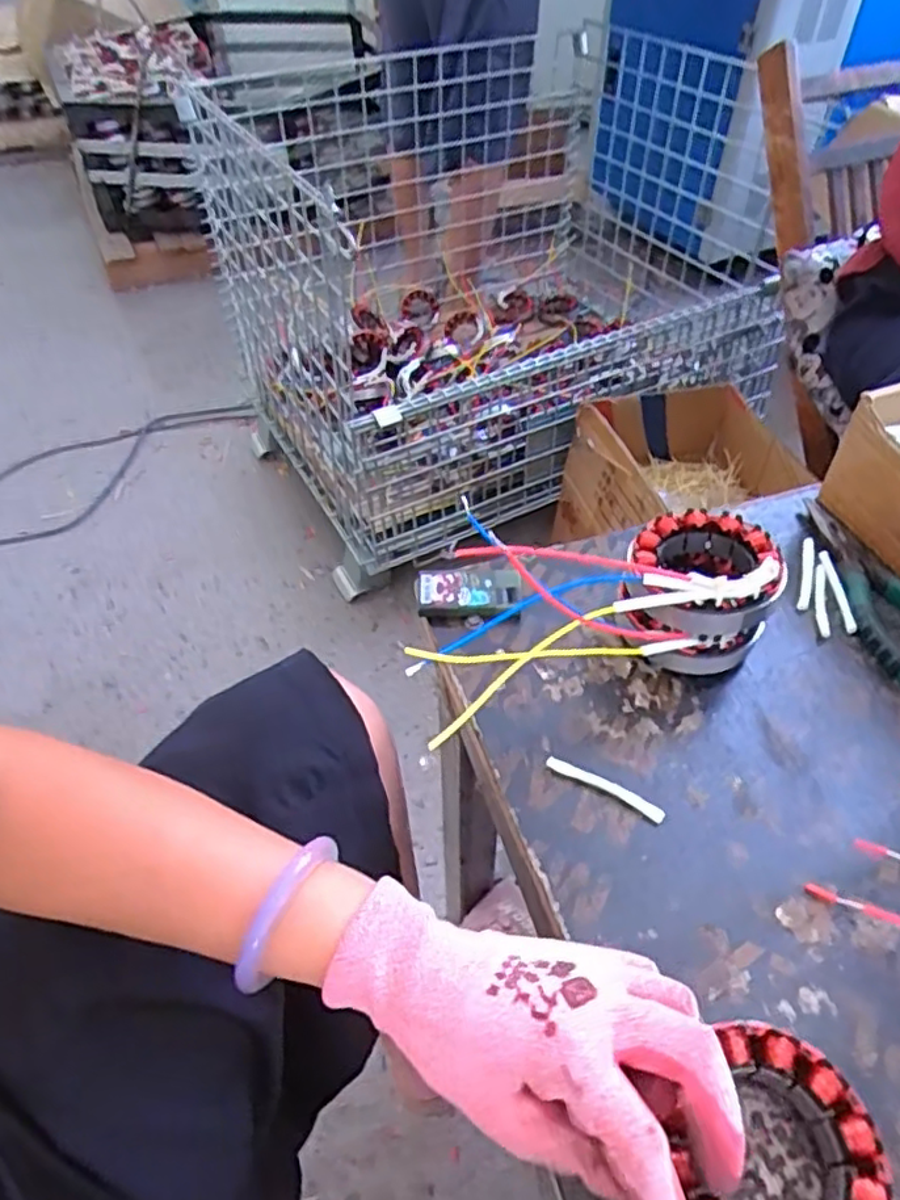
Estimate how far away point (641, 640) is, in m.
0.393
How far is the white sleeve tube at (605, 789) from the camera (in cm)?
41.2
